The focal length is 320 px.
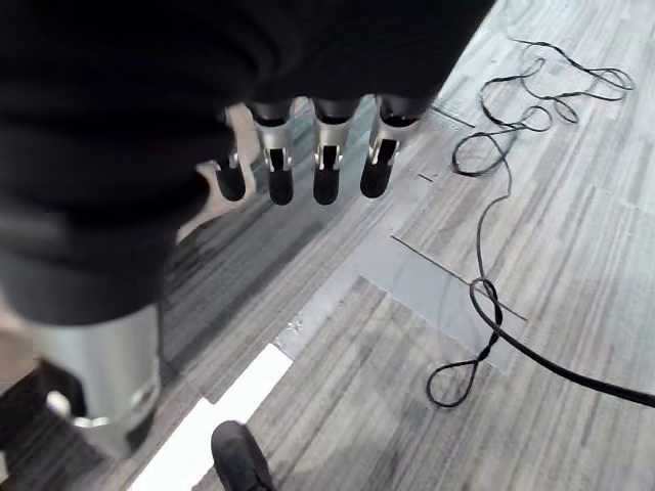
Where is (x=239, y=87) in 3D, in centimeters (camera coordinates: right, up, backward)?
(-1.7, 3.7, -6.8)

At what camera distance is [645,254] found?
675mm

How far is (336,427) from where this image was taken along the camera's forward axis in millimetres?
518

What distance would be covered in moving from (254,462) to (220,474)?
0.050 metres

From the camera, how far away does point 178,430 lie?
518 mm

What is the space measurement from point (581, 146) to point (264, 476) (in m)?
1.028

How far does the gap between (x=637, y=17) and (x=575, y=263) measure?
1.198 metres

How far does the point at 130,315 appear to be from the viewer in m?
0.078

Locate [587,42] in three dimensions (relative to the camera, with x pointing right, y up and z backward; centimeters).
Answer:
(87.8, 72.8, -103.9)

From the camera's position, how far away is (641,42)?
1.047m

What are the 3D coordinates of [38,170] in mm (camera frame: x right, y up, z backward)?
(-55, 18, -62)

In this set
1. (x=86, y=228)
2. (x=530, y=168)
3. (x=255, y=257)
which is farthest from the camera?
(x=530, y=168)

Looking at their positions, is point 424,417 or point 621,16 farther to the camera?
point 621,16

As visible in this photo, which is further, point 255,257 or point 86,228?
point 255,257

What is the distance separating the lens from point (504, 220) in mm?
717

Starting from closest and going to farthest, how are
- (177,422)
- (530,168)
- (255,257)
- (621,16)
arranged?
(177,422) < (255,257) < (530,168) < (621,16)

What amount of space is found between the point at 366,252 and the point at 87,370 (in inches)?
23.93

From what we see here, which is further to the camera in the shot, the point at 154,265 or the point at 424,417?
the point at 424,417

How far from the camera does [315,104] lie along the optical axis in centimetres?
13.6

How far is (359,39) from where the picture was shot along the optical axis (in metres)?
0.069

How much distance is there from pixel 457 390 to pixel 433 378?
0.043 meters

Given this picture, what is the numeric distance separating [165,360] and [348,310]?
0.337 meters

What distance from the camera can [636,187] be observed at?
0.759 m
